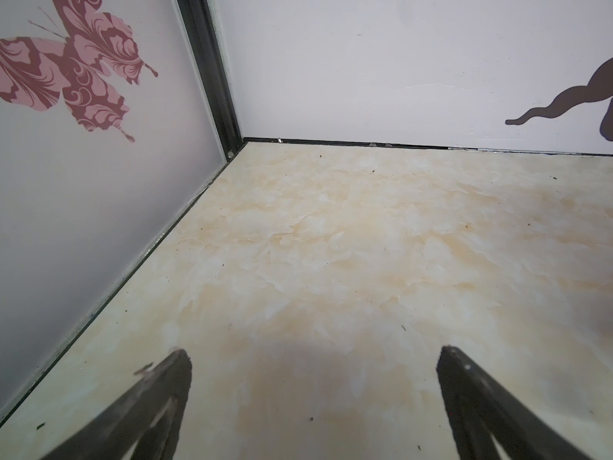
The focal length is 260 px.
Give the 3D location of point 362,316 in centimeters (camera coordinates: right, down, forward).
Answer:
(4.6, 6.5, 21.0)

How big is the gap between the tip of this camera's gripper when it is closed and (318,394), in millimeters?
97

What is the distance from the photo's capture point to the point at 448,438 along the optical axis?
0.503ft

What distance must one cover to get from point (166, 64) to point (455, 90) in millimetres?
417

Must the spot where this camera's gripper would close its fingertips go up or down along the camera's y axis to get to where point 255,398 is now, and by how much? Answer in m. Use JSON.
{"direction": "down", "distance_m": 0.059}

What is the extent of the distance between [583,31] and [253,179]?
45.7 cm

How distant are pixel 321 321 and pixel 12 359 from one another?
0.28 metres

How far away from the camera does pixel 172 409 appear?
0.09 meters

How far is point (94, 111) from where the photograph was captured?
0.900 ft

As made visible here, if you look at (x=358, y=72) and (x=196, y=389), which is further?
(x=358, y=72)

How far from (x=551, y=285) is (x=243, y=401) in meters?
0.26

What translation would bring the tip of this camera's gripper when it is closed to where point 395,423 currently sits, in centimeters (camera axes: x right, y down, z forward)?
(5.3, 6.4, 6.5)

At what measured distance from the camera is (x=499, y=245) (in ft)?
0.80

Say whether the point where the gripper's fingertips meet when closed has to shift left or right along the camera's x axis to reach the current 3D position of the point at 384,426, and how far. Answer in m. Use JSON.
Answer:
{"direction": "right", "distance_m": 0.046}

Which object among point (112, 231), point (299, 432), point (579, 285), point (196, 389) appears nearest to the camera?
point (299, 432)

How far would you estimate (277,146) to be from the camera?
0.44 metres

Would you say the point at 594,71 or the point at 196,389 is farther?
the point at 594,71

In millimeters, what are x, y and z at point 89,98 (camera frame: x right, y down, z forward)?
(-228, -129, 269)

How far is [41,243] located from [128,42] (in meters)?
0.23

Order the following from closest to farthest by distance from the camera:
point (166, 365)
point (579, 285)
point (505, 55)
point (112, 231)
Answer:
point (166, 365) → point (579, 285) → point (112, 231) → point (505, 55)

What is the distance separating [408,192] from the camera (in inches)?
12.42

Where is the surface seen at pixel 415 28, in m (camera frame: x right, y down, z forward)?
(0.150, -0.259, 0.338)

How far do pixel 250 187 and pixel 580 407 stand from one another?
0.35m

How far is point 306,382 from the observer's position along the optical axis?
0.595ft

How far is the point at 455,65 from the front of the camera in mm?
351

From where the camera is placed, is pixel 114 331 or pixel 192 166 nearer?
pixel 114 331

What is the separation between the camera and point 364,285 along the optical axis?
230 mm
